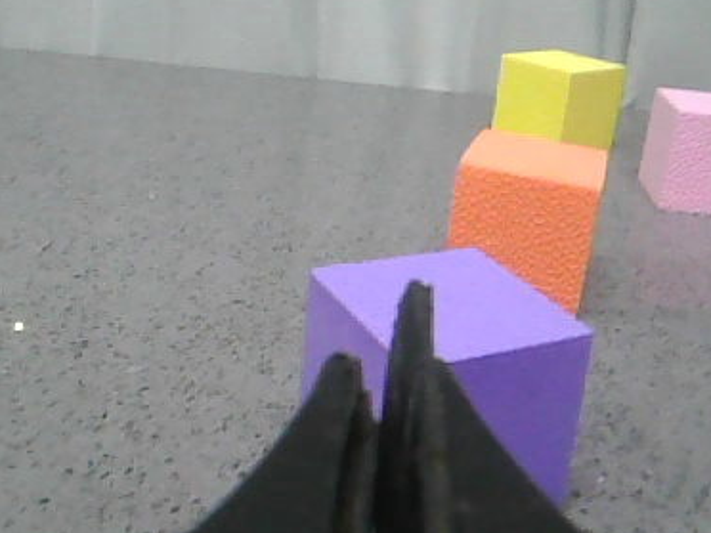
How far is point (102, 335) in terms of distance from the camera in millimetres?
350

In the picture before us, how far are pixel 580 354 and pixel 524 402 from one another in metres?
0.02

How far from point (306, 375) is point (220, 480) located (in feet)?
0.13

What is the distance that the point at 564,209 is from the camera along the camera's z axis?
37.5 centimetres

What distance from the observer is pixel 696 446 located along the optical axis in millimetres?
316

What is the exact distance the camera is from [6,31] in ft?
2.51

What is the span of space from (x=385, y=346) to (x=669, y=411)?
147 mm

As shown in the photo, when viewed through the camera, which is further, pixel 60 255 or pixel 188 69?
pixel 188 69

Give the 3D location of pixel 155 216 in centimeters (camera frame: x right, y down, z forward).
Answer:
(-9.7, -2.4, 46.0)

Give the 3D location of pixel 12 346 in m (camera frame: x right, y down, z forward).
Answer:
(-0.120, 0.028, 0.338)

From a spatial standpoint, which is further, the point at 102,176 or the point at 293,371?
the point at 102,176

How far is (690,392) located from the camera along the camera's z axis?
0.35m

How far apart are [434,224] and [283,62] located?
334mm

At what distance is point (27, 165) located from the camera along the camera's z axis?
1.682 ft

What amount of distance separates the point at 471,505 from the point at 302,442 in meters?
0.02

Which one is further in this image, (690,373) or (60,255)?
(60,255)

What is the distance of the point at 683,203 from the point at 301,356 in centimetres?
29.2

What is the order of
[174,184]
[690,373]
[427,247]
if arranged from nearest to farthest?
[690,373] → [427,247] → [174,184]

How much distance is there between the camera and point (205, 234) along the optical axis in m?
0.45

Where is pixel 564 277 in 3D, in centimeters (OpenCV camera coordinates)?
(8.7, 0.5, 38.6)

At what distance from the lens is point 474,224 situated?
15.32 inches

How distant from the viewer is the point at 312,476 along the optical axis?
0.09m

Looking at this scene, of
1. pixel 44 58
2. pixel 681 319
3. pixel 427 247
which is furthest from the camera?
pixel 44 58
